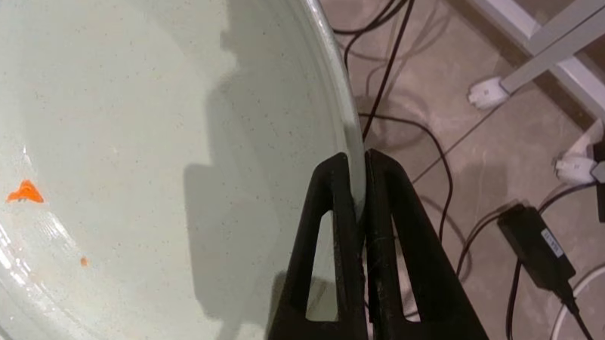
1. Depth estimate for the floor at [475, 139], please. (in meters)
About 0.704 m.
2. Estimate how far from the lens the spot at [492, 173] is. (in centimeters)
Roughly 70.0 cm.
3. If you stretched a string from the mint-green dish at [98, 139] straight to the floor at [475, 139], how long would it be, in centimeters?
Close to 61.3 cm.
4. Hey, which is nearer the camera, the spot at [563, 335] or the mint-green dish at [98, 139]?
Looks like the mint-green dish at [98, 139].
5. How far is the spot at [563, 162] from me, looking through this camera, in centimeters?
68.3 cm.
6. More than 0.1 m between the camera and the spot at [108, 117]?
Yes
